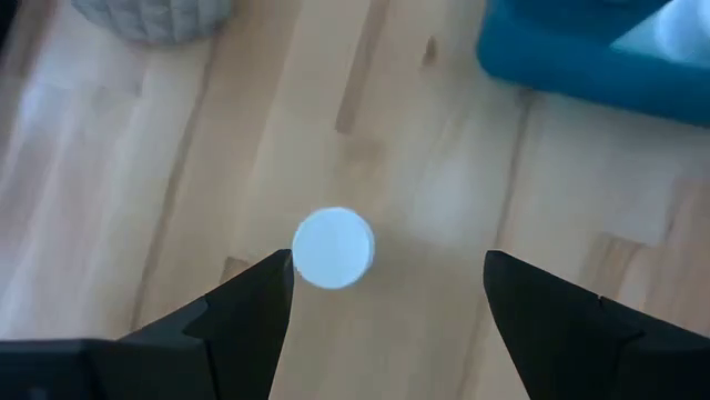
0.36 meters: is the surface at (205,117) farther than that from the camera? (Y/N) N.
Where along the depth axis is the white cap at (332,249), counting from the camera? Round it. 0.16 meters.
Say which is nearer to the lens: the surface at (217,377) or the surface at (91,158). The surface at (217,377).
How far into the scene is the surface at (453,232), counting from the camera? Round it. 0.23 meters.
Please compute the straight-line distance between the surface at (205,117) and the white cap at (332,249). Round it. 0.14 meters.
